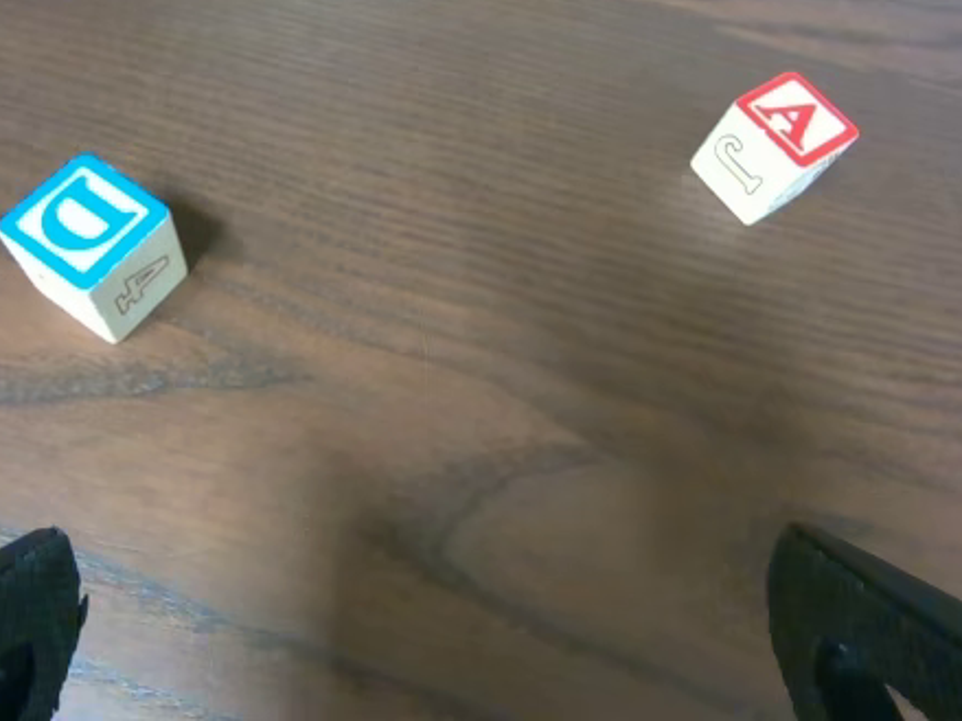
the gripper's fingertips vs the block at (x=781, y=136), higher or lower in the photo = lower
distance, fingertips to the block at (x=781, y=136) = 0.180 metres
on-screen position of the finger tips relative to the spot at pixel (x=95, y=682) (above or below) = above
